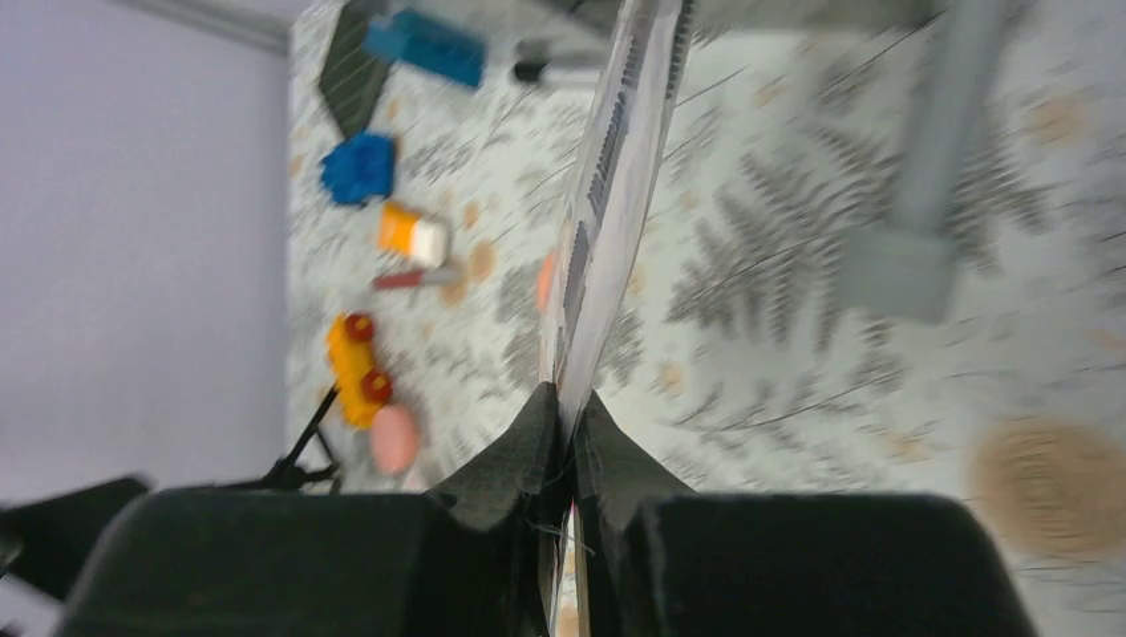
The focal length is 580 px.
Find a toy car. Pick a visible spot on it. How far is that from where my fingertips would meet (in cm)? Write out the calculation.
Where the fingertips would meet: pixel (565, 395), depth ≈ 14.9 cm
Toy car: pixel (361, 378), depth ≈ 50.7 cm
Ahead = object depth - fingertip depth = 50.7 - 14.9 = 35.8 cm
Right of the fingertips ≈ -18.2 cm
Down from the fingertips ≈ 2.9 cm
Straight-line distance = √(ahead² + right² + down²) = √(35.8² + (-18.2)² + 2.9²) = 40.3 cm
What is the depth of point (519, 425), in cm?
11.1
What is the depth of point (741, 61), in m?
0.27
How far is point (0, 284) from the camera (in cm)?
56.9
